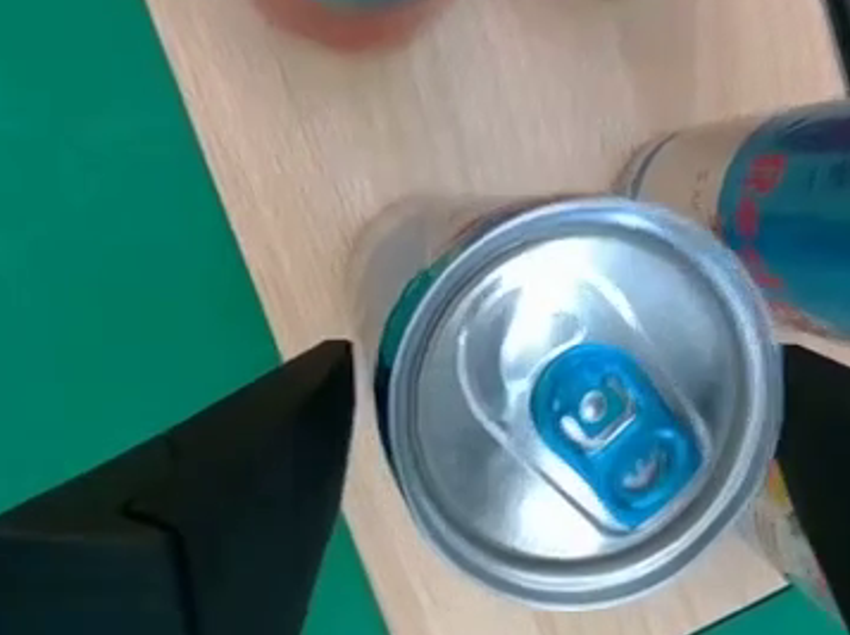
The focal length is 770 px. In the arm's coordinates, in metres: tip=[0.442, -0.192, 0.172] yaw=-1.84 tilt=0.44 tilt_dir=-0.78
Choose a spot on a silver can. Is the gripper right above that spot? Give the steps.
Silver can: pixel (570, 355)
Spot straight below the gripper: (564, 375)
Error right in the picture: about -0.004 m
Error up in the picture: about 0.005 m
Picture right, in the arm's axes = (cos(yaw), sin(yaw)) = (cos(-1.84), sin(-1.84)) = (-0.266, -0.964)
Picture up, in the arm's axes = (-sin(yaw), cos(yaw)) = (0.964, -0.266)
Move = error right * picture right + error up * picture up = -0.004 * (-0.266, -0.964) + 0.005 * (0.964, -0.266) = (0.006, 0.003) m
Target = tip + move = (0.442, -0.192) + (0.006, 0.003) = (0.448, -0.189) m
Length of the move = sqrt(0.006^2 + 0.003^2) = 0.007 m
Lined up (within 0.02 m)? 0.007 < 0.02, so yes
